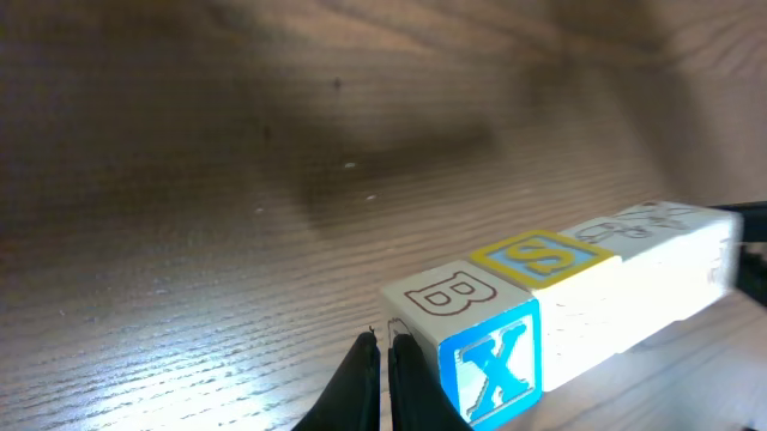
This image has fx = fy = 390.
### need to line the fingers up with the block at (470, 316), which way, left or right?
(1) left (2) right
(2)

